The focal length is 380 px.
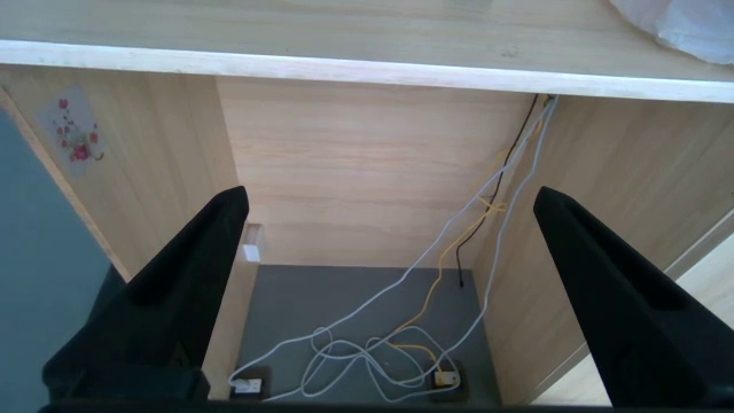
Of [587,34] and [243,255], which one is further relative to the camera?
[243,255]

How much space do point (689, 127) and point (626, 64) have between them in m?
0.31

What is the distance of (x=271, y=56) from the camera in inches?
10.50

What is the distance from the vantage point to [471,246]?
1.20 metres

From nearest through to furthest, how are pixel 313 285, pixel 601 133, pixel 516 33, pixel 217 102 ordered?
1. pixel 516 33
2. pixel 601 133
3. pixel 217 102
4. pixel 313 285

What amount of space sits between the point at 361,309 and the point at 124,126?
0.88m

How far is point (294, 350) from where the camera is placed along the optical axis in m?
1.12

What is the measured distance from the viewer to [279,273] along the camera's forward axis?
126.9 centimetres

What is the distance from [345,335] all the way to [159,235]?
0.70 meters

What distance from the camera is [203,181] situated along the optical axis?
751mm

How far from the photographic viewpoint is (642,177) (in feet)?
1.99

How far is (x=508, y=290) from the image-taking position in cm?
103.1

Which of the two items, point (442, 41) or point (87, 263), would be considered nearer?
point (442, 41)

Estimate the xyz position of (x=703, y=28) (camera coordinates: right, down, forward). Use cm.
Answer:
(28.6, -16.4, 33.1)

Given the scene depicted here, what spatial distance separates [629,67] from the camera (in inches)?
12.21

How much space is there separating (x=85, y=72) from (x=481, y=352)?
1.11m

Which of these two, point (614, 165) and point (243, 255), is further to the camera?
point (243, 255)

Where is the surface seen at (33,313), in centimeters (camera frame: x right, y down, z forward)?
(-83.1, 23.5, 95.4)

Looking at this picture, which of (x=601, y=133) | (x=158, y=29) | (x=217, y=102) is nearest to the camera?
(x=158, y=29)

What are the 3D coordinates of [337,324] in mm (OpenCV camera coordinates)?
(-94, 322, 1171)

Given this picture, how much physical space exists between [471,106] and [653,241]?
0.45m

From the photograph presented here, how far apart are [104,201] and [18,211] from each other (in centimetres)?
69.5

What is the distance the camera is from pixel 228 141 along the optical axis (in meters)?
0.89
